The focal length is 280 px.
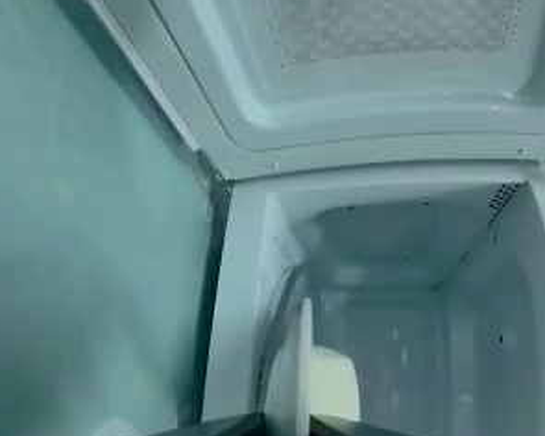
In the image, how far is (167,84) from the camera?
0.144 meters

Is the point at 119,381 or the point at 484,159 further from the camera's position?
the point at 484,159

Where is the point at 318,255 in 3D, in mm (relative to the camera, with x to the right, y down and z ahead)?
(52, 42, 312)

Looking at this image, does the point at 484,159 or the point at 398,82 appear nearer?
the point at 398,82

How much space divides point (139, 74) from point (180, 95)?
0.94 inches

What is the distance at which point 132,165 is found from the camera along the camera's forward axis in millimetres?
143

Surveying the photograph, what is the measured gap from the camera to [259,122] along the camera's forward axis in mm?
163

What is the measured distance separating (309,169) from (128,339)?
0.487 ft

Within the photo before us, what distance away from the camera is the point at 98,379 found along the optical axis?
0.099 metres

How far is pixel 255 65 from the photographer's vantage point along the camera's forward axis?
0.461ft

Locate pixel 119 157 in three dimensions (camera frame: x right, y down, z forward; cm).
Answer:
(-7.7, -3.3, 13.5)

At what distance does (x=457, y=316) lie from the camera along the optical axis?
0.291 meters

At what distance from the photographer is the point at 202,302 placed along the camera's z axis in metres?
0.184

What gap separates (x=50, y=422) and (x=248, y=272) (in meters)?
0.133

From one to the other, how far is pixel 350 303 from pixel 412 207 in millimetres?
202

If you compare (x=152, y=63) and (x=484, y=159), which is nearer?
(x=152, y=63)

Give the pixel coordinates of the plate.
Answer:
(290, 401)

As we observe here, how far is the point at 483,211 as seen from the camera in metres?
0.184
